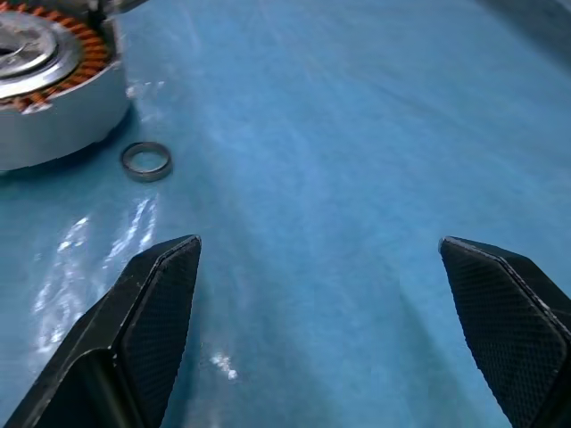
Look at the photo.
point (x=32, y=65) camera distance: 13cm
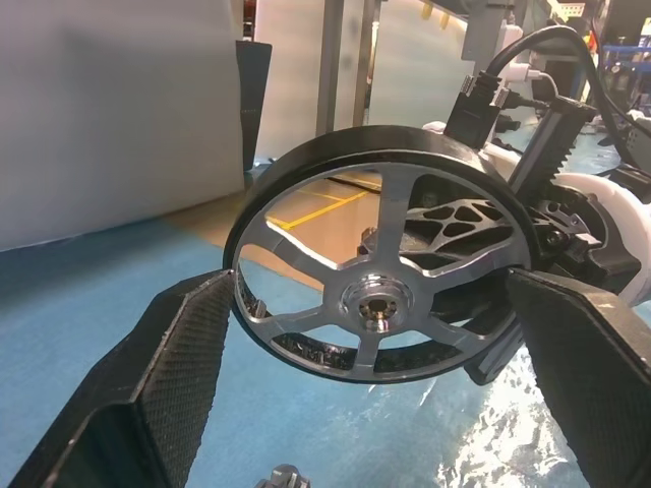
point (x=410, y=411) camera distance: 29cm
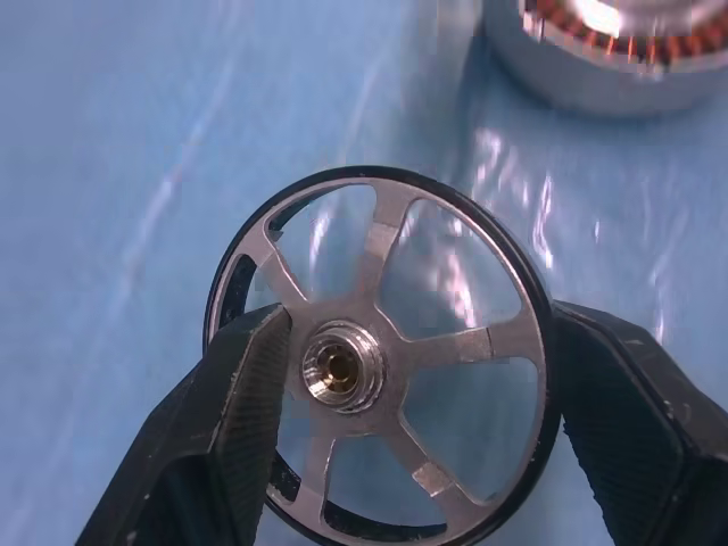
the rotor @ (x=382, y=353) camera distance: 10cm
